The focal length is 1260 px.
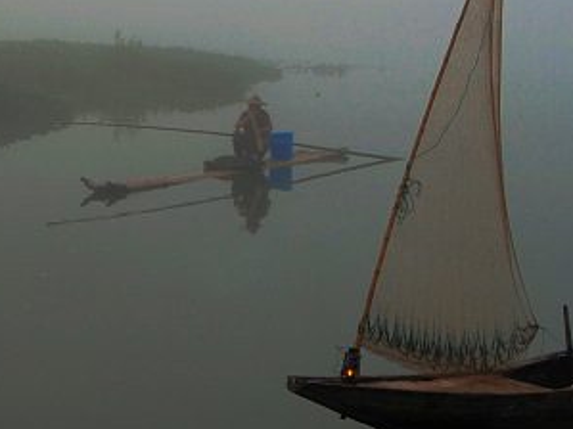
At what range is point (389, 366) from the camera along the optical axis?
503 inches

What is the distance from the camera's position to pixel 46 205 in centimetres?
2223

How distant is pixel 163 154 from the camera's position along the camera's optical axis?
3222cm

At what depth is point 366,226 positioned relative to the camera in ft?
69.3

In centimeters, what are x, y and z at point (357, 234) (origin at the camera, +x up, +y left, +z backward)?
(-33, -115, -2029)

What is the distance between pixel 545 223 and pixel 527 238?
5.11 feet

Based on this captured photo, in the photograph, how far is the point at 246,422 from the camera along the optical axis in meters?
10.7

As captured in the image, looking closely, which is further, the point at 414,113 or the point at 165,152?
the point at 414,113

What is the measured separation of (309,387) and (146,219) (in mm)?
12180

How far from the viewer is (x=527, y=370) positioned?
10888mm

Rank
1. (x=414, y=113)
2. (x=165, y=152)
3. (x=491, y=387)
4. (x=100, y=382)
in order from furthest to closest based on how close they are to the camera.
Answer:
1. (x=414, y=113)
2. (x=165, y=152)
3. (x=100, y=382)
4. (x=491, y=387)

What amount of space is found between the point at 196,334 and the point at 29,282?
337 centimetres

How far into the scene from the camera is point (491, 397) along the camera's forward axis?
967cm

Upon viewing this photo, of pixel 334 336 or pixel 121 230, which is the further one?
pixel 121 230

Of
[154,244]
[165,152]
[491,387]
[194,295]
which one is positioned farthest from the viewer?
[165,152]

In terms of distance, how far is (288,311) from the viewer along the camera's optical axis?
14841mm

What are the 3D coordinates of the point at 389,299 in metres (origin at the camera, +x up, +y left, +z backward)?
(-0.71, -0.86, -10.38)

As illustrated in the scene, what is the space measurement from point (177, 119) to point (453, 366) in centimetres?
3116

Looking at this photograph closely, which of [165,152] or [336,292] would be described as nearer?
[336,292]

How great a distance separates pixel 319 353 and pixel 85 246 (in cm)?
663

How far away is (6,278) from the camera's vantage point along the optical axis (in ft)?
53.6

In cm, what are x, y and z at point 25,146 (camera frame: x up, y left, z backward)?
(169, 650, -3159)

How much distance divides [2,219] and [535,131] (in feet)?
75.8
